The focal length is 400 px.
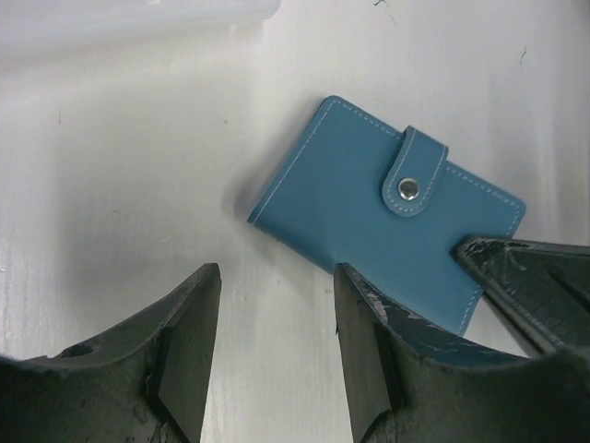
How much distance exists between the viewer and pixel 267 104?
0.598 ft

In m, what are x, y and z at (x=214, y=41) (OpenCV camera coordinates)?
(-0.035, -0.078, 0.170)

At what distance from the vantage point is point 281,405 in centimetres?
17.8

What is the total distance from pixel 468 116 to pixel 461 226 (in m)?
0.108

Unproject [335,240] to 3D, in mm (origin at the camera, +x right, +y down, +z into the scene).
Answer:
(17, 8, 172)

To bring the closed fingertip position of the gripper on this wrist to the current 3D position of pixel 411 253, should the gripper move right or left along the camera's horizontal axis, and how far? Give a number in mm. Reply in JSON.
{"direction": "right", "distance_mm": 58}

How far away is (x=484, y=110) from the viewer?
264 millimetres

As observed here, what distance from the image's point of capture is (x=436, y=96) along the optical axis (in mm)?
241

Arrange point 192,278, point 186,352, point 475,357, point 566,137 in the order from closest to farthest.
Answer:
point 475,357, point 186,352, point 192,278, point 566,137

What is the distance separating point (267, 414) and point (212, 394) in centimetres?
2.9

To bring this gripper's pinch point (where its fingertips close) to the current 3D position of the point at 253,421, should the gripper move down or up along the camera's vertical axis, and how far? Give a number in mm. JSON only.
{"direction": "down", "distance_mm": 68}

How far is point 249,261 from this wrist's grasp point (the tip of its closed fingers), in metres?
0.028

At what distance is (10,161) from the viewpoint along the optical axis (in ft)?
0.428

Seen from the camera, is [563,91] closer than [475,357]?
No

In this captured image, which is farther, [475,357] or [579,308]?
[579,308]

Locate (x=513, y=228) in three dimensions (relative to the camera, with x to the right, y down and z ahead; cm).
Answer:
(9.9, 0.3, 18.2)

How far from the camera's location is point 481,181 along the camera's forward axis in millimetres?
186

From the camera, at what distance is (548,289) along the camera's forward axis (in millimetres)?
165

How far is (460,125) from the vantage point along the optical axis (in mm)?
251

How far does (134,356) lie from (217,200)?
0.106 metres

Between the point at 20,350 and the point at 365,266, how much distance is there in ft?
0.434

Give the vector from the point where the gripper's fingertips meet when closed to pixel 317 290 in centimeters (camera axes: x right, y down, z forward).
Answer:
(1.8, 1.4, 4.2)

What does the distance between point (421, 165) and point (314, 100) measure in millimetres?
60

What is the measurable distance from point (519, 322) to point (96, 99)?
0.192 meters

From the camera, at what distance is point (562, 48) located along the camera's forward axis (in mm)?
319

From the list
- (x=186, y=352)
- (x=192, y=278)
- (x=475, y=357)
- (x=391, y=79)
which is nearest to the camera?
(x=475, y=357)
